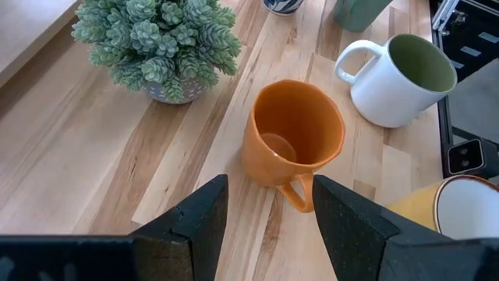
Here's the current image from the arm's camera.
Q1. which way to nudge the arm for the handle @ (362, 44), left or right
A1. Right for the handle @ (362, 44).

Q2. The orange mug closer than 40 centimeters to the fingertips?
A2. Yes.

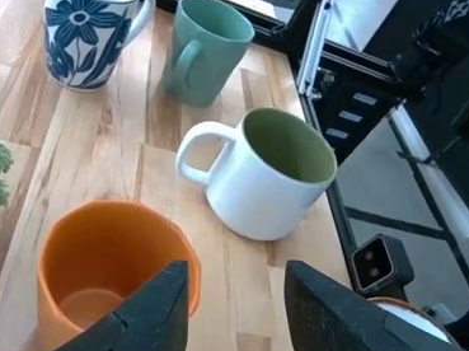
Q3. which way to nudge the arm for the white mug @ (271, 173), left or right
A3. Right for the white mug @ (271, 173).

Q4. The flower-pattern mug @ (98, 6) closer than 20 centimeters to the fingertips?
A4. No.

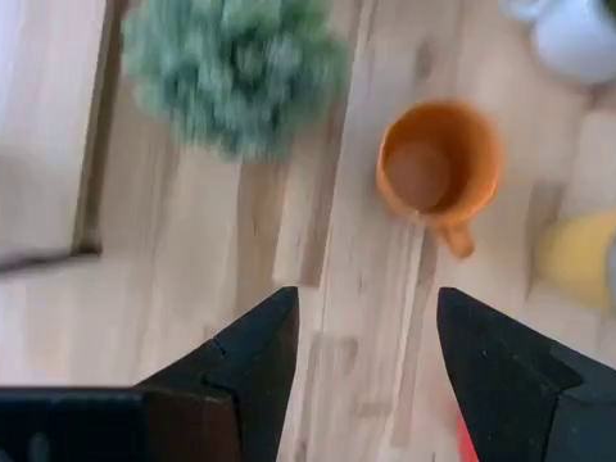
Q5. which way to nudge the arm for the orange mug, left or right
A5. Right for the orange mug.

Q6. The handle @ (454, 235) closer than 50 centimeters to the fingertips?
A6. Yes.

